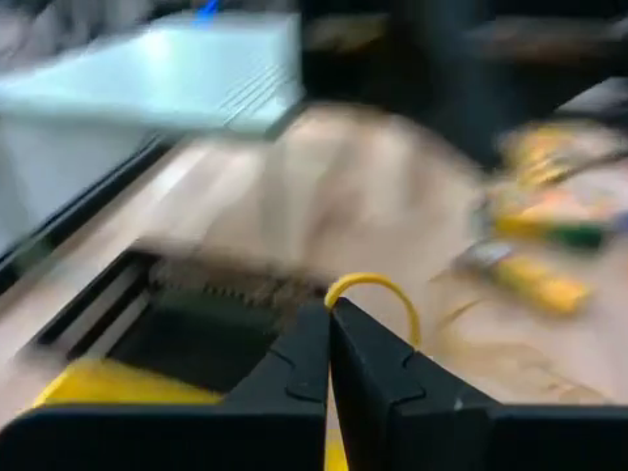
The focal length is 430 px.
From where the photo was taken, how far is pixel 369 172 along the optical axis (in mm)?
527

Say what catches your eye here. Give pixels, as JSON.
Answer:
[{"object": "thin yellow rubber band", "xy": [373, 291]}]

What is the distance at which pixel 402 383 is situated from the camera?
0.209 ft

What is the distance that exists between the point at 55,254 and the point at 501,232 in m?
0.42

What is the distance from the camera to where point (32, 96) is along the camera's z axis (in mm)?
274

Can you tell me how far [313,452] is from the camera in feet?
0.12

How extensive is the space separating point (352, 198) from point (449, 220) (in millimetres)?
105

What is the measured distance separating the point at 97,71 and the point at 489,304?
363 mm

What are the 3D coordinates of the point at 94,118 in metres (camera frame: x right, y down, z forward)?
(-0.133, -0.071, 0.250)

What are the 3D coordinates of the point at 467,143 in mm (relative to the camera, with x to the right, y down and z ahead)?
(41, -24, 115)

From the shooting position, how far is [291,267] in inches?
14.59

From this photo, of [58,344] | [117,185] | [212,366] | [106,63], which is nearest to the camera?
[58,344]

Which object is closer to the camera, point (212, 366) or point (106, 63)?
point (212, 366)

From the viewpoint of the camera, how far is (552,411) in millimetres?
36

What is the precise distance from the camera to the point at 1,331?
0.985 ft

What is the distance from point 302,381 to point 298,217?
378mm

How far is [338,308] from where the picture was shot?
98 mm

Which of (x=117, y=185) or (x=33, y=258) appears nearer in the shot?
(x=33, y=258)
